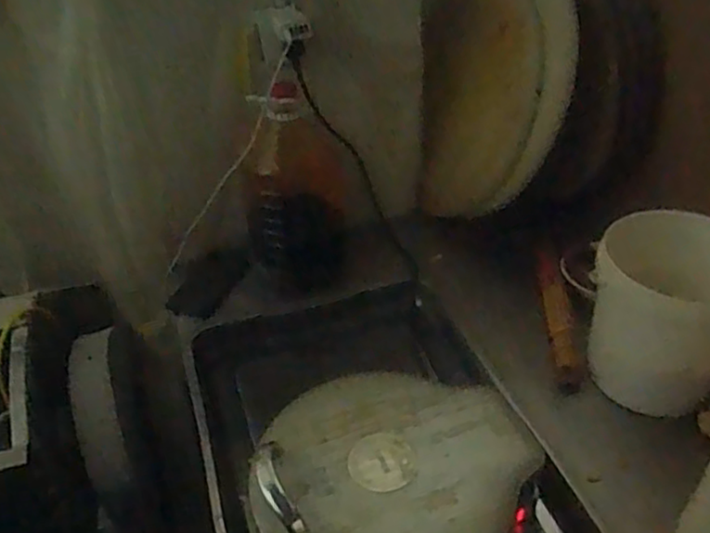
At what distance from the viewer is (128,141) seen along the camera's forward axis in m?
1.091

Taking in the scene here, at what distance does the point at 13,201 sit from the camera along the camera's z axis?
1155 mm

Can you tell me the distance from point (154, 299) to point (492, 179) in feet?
2.067

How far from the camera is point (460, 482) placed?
0.667m

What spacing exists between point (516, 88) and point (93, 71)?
25.38 inches

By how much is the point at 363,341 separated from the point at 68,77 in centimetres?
59.7

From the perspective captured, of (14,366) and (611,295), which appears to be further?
(14,366)

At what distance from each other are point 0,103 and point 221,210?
0.390 metres

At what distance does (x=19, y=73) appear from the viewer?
1022 millimetres

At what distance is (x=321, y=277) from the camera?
1099 mm

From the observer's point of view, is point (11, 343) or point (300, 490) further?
point (11, 343)

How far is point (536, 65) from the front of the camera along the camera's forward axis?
1.002m

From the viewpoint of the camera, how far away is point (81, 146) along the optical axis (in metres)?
1.105

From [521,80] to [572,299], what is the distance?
0.343 meters

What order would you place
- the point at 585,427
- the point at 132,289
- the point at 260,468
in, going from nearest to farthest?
the point at 260,468, the point at 585,427, the point at 132,289

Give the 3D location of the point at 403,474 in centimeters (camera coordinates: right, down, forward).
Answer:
(4.9, 21.1, 67.5)

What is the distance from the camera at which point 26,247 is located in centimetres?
118.9

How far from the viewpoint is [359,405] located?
2.465 ft

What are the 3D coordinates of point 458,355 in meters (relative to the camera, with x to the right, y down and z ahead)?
(0.160, 0.137, 1.031)

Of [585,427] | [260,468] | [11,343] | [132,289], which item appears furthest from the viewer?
[132,289]

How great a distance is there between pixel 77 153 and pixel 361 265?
0.507m

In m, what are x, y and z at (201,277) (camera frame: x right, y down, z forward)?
(-0.257, 0.018, 1.115)

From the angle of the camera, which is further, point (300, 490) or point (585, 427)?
point (585, 427)
